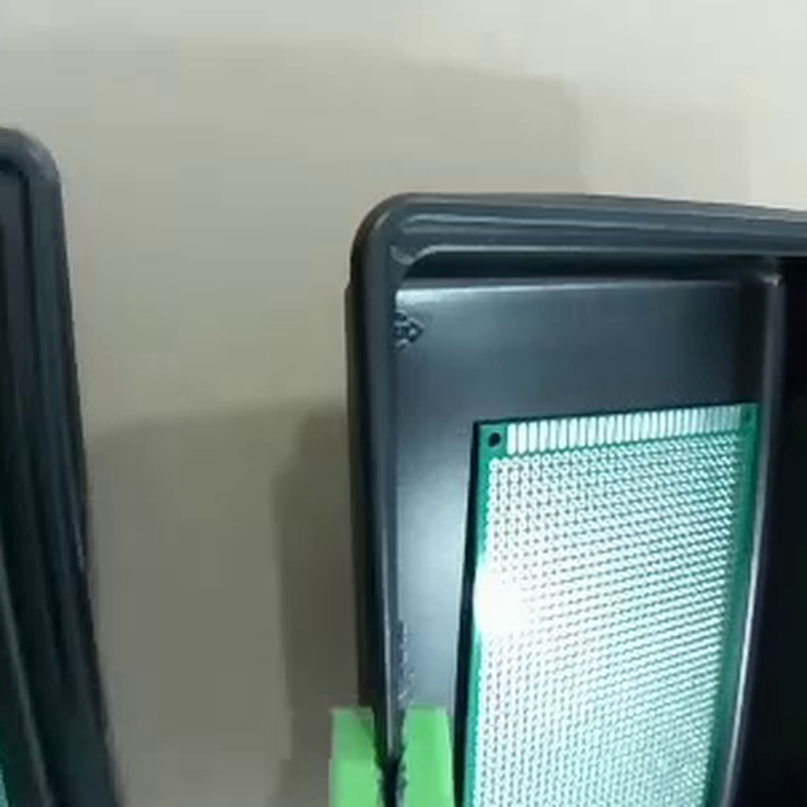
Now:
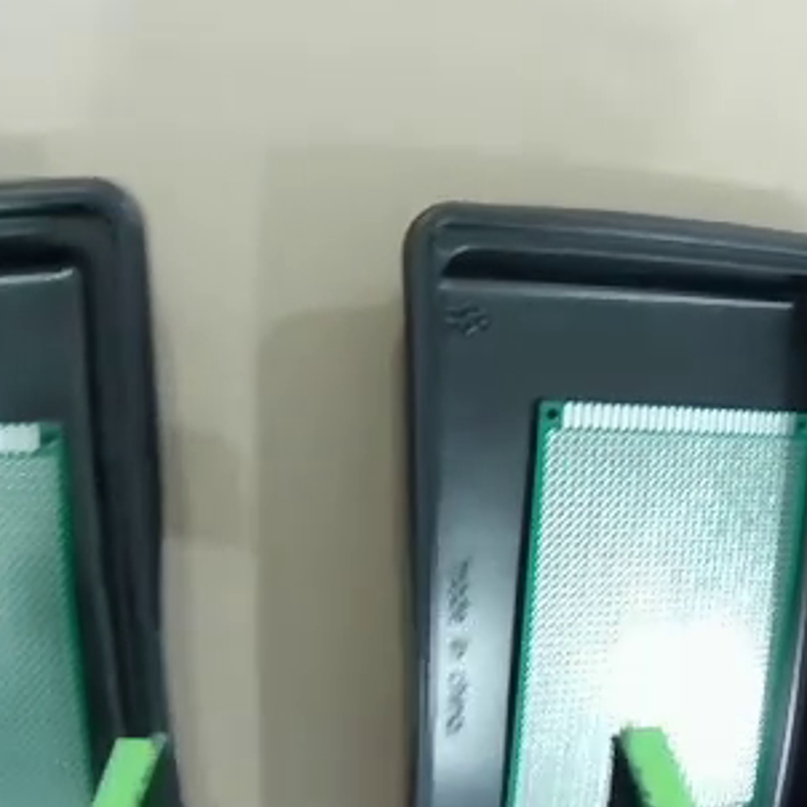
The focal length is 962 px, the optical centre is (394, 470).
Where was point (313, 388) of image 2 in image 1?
[222, 358]
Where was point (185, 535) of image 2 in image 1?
[91, 524]
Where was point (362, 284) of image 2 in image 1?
[270, 245]
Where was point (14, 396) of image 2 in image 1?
out of view
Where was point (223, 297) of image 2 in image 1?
[124, 262]
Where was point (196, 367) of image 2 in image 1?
[97, 339]
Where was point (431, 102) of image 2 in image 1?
[340, 53]
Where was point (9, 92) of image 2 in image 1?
out of view
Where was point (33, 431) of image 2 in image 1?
out of view
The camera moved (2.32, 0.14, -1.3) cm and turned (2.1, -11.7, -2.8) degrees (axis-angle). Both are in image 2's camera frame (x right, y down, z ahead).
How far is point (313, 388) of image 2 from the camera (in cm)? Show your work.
In image 1: (222, 358)
Lens distortion: small
Without the rotation = (222, 358) rotated by (-2.1, 11.7, 2.8) degrees = (425, 392)
Disparity in x = 425 − 313 = 112 px
Pixels from centre = 425 − 394 = 31 px
Depth = (focal length × move right − pixels from centre × move ahead) ÷ disparity = (962 × 2.32 − 31 × (-1.3)) ÷ 112 = (2231.84 − (-40.3)) ÷ 112 = 2272.14 ÷ 112 = 20.3 cm
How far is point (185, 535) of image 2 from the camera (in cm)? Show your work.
In image 1: (91, 524)
Lens distortion: too large to triangulate
Depth by eye ≈ 20.6 cm
